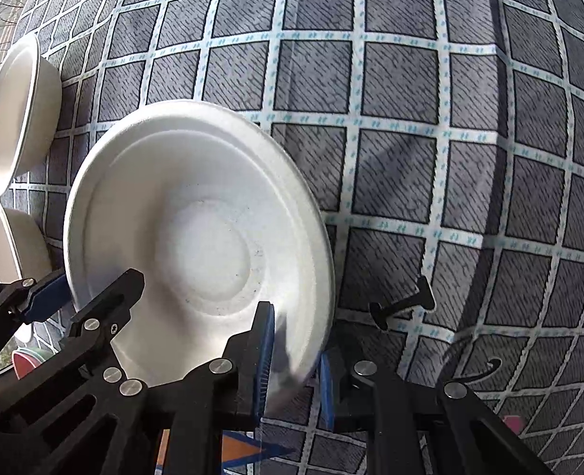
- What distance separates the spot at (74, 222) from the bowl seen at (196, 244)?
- about 6.4 cm
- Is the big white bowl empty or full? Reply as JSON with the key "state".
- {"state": "empty"}
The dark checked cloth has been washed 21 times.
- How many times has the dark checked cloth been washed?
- The dark checked cloth has been washed 21 times.
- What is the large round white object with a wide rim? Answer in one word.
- Bowl
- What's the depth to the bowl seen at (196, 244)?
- about 13.6 cm
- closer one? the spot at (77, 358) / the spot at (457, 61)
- the spot at (77, 358)
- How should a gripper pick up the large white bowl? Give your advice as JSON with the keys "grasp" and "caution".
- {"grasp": "pinch the rim with one finger inside and one outside", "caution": "grip gently and keep it level while lifting"}
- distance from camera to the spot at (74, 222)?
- about 11.3 cm
